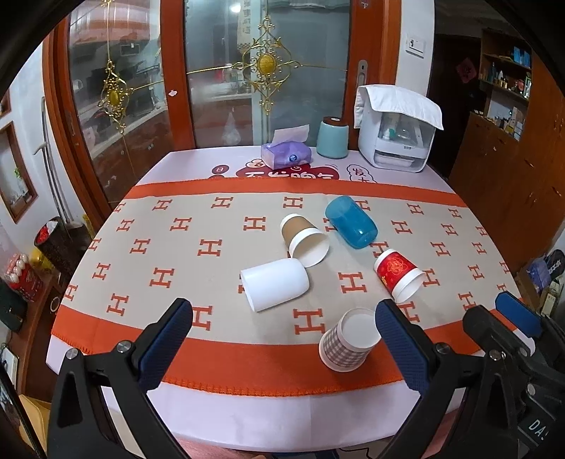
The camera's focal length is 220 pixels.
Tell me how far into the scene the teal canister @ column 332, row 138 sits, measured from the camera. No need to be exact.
26 in
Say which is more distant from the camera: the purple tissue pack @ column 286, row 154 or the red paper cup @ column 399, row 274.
the purple tissue pack
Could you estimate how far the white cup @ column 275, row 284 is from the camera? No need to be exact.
12 in
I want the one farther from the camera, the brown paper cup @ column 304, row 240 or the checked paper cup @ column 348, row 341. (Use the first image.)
the brown paper cup
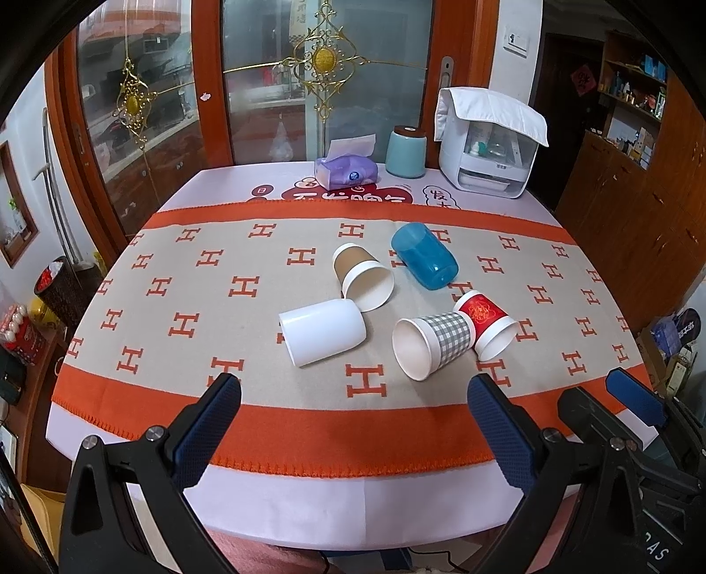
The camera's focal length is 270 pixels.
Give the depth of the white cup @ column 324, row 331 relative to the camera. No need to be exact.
12 in
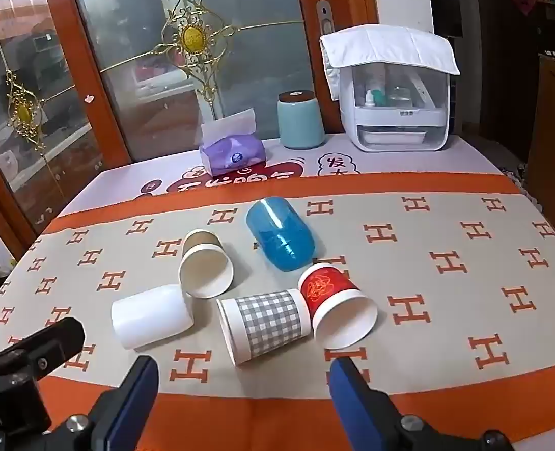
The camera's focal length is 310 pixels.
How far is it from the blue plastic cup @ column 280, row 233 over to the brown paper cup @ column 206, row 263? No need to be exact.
4 in
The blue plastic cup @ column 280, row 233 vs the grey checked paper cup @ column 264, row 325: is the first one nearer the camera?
no
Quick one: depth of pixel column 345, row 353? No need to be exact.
12 in
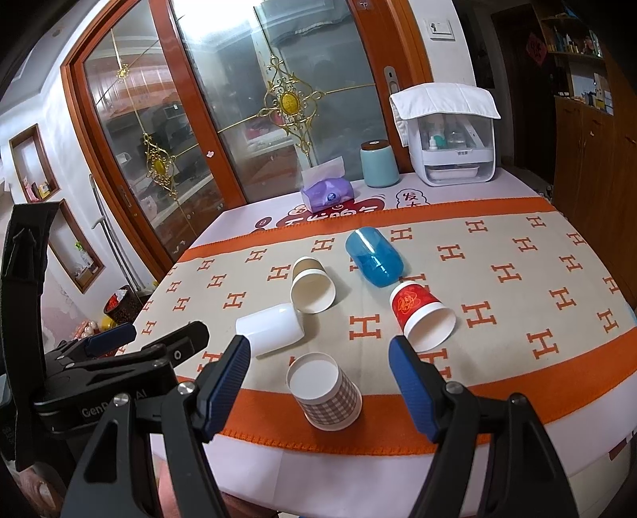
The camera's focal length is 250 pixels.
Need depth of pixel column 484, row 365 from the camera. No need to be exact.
9 in
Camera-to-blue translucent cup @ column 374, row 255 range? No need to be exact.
15 in
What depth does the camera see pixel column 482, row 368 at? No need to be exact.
9 in
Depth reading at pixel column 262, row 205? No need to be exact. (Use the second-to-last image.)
18 in
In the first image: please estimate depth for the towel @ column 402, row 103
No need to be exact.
20 in
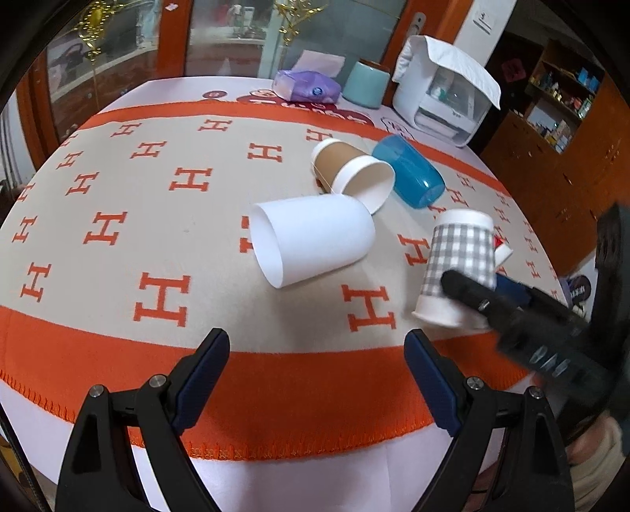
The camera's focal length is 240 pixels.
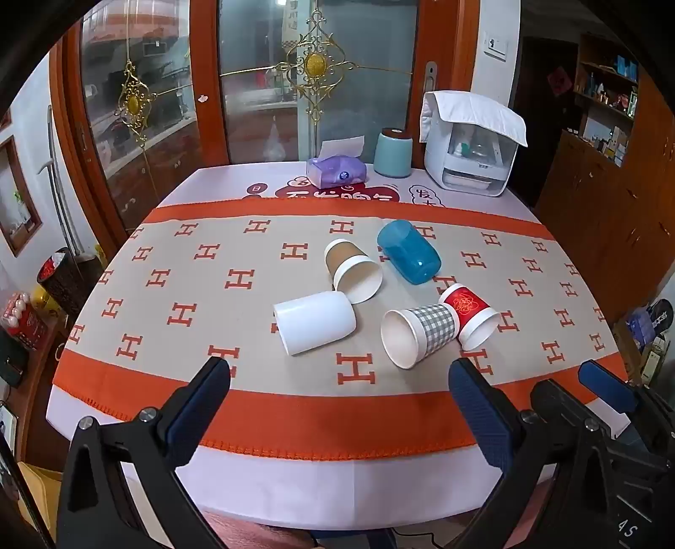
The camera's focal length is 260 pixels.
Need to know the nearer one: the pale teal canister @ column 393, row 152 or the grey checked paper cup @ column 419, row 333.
the grey checked paper cup
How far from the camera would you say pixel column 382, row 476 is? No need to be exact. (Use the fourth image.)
7 in
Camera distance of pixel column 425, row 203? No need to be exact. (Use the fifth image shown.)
12 in
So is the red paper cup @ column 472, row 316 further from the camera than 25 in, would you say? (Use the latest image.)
no
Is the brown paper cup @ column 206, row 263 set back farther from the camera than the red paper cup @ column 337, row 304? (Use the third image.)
yes
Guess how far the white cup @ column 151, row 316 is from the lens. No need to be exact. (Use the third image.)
13 in
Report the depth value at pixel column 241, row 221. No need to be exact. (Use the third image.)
21 in
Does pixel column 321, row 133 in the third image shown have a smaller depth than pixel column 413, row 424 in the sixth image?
no
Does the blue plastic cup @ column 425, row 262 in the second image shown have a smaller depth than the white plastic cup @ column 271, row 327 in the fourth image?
no
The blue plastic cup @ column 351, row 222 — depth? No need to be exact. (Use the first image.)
16 in
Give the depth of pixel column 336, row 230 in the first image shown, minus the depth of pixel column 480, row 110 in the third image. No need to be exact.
-76 in
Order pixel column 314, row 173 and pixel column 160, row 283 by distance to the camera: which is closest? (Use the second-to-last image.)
pixel column 160, row 283
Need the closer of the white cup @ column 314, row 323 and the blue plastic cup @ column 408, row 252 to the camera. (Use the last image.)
the white cup
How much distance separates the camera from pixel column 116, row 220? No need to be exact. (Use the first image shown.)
19 in
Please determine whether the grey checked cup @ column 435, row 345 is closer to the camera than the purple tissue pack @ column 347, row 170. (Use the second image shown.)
yes
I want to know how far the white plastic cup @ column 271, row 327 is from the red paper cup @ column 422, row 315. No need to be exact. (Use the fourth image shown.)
8 in
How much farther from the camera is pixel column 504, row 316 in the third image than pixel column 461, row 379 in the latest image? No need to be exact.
8 in
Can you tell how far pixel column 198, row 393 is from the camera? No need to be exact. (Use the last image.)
3 in
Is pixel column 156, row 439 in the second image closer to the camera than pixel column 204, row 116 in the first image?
yes
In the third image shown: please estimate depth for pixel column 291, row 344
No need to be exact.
13 in
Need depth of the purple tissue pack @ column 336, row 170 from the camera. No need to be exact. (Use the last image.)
24 in
